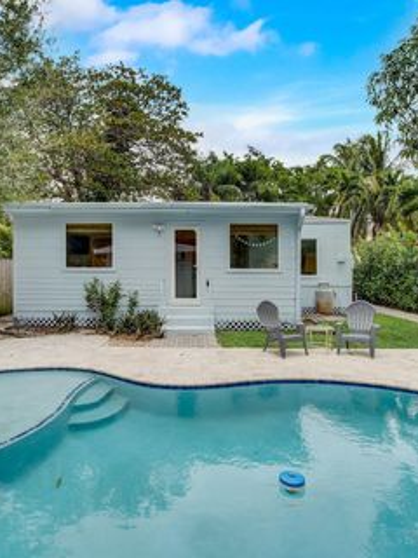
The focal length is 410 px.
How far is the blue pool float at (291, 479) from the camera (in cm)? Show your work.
Edge pixels: (278, 480), (305, 480)
Actual size ≈ 28.8 cm
Size in the image = 305 - 278 = 27 px
Depth = focal length * actual size / size in the image = 410 * 28.8 / 27 = 437.3 cm
